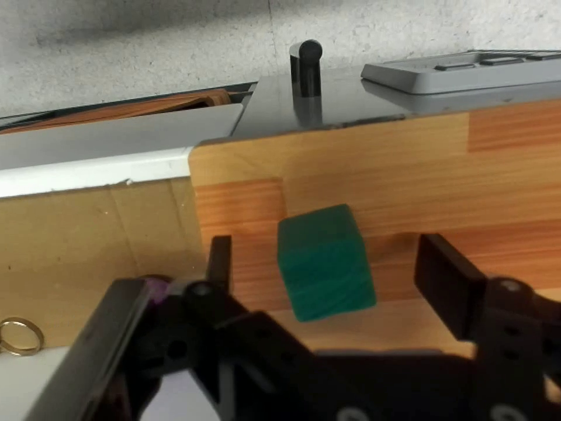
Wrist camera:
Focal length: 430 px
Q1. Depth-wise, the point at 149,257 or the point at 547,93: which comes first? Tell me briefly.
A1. The point at 547,93, by the look of it.

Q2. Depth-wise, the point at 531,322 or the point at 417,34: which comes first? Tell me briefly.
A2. The point at 531,322, by the look of it.

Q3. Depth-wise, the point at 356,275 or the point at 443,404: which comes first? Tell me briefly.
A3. The point at 443,404, by the look of it.

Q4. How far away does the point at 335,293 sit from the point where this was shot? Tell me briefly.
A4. Its depth is about 153 millimeters.

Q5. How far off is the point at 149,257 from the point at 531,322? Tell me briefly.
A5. Close to 241 millimeters.

